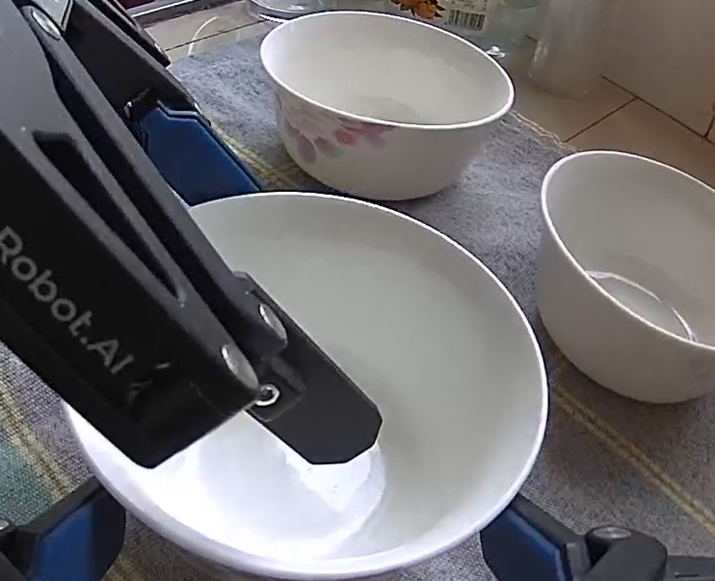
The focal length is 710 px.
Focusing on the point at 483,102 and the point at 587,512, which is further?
the point at 483,102

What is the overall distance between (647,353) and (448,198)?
0.129m

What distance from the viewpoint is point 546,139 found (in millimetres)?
376

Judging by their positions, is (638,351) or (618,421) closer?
(638,351)

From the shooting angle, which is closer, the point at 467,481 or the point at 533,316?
the point at 467,481

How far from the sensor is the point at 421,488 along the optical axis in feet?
0.484

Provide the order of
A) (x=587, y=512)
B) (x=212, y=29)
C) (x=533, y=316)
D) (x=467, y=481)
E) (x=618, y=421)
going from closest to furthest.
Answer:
(x=467, y=481) → (x=587, y=512) → (x=618, y=421) → (x=533, y=316) → (x=212, y=29)

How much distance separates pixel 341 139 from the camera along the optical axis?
272mm

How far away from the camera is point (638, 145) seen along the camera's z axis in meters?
0.409

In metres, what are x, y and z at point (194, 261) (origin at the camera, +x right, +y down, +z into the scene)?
(-0.021, -0.004, 0.092)

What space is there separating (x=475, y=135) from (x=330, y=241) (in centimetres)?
12.3

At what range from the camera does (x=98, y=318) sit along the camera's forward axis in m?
0.074

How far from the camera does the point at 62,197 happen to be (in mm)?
68

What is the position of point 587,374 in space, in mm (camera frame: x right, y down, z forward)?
(83, 29, 249)

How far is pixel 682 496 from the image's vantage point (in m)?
0.227

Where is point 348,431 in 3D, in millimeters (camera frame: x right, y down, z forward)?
(-2, 27, 138)

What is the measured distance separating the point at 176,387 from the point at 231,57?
34.7cm

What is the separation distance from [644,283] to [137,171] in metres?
0.257

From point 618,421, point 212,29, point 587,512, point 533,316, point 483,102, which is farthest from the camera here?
point 212,29

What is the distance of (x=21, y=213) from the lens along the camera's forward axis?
0.219 feet

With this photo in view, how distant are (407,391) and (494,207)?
0.532 feet

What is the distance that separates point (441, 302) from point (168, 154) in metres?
0.079

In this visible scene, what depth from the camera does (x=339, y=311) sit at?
7.16 inches
